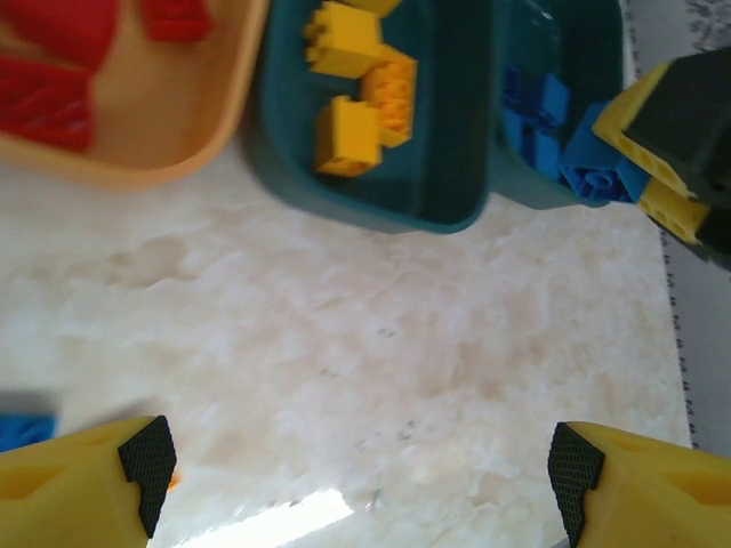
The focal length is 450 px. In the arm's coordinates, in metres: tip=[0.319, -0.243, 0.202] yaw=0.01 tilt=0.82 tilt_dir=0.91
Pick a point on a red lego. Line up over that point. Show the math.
Red lego: at (43, 97)
Going straight down, the gripper lands at: (172, 382)
Error right in the picture: about -0.072 m
Error up in the picture: about 0.134 m
Picture right, in the arm's axes = (cos(yaw), sin(yaw)) = (cos(0.01), sin(0.01)) = (1.000, 0.010)
Picture up, in the arm's axes = (-sin(yaw), cos(yaw)) = (-0.010, 1.000)
Move = error right * picture right + error up * picture up = -0.072 * (1.000, 0.010) + 0.134 * (-0.010, 1.000) = (-0.073, 0.133) m
Goal = tip + move = (0.319, -0.243) + (-0.073, 0.133) = (0.246, -0.110) m
Length of the move = sqrt((-0.073)^2 + 0.133^2) = 0.152 m
Lined up before moving (within 0.02 m)? 0.152 >= 0.02, so no
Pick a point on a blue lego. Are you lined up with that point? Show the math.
Blue lego: at (597, 171)
Going straight down, the gripper lands at: (172, 382)
Error right in the picture: about 0.162 m
Error up in the picture: about 0.106 m
Picture right, in the arm's axes = (cos(yaw), sin(yaw)) = (cos(0.01), sin(0.01)) = (1.000, 0.010)
Picture up, in the arm's axes = (-sin(yaw), cos(yaw)) = (-0.010, 1.000)
Move = error right * picture right + error up * picture up = 0.162 * (1.000, 0.010) + 0.106 * (-0.010, 1.000) = (0.161, 0.108) m
Goal = tip + move = (0.319, -0.243) + (0.161, 0.108) = (0.480, -0.135) m
Length of the move = sqrt(0.161^2 + 0.108^2) = 0.194 m
Lined up (within 0.02 m)? 0.194 >= 0.02, so no
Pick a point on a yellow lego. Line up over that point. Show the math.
Yellow lego: at (340, 33)
Going straight down, the gripper lands at: (172, 382)
Error right in the picture: about 0.079 m
Error up in the picture: about 0.220 m
Picture right, in the arm's axes = (cos(yaw), sin(yaw)) = (cos(0.01), sin(0.01)) = (1.000, 0.010)
Picture up, in the arm's axes = (-sin(yaw), cos(yaw)) = (-0.010, 1.000)
Move = error right * picture right + error up * picture up = 0.079 * (1.000, 0.010) + 0.220 * (-0.010, 1.000) = (0.077, 0.221) m
Goal = tip + move = (0.319, -0.243) + (0.077, 0.221) = (0.396, -0.022) m
Length of the move = sqrt(0.077^2 + 0.221^2) = 0.234 m
Lined up before moving (within 0.02 m)? 0.234 >= 0.02, so no
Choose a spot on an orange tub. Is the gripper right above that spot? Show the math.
Orange tub: at (168, 99)
Going straight down, the gripper lands at: (172, 382)
Error right in the picture: about -0.015 m
Error up in the picture: about 0.161 m
Picture right, in the arm's axes = (cos(yaw), sin(yaw)) = (cos(0.01), sin(0.01)) = (1.000, 0.010)
Picture up, in the arm's axes = (-sin(yaw), cos(yaw)) = (-0.010, 1.000)
Move = error right * picture right + error up * picture up = -0.015 * (1.000, 0.010) + 0.161 * (-0.010, 1.000) = (-0.017, 0.161) m
Goal = tip + move = (0.319, -0.243) + (-0.017, 0.161) = (0.302, -0.082) m
Length of the move = sqrt((-0.017)^2 + 0.161^2) = 0.162 m
Lined up (within 0.02 m)? 0.162 >= 0.02, so no
